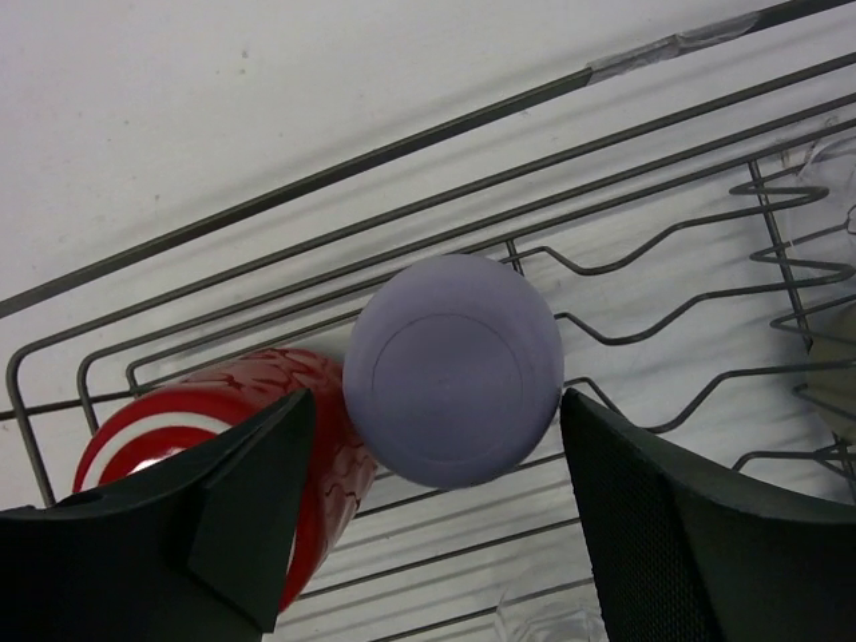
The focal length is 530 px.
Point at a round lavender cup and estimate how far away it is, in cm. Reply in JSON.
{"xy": [456, 357], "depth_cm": 13.0}
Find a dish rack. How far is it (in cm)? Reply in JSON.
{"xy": [512, 237], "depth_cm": 25.3}
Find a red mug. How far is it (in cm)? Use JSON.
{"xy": [179, 415], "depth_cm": 15.6}
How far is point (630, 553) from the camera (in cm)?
9.4
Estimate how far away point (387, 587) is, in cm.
26.8
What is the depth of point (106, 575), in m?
0.061
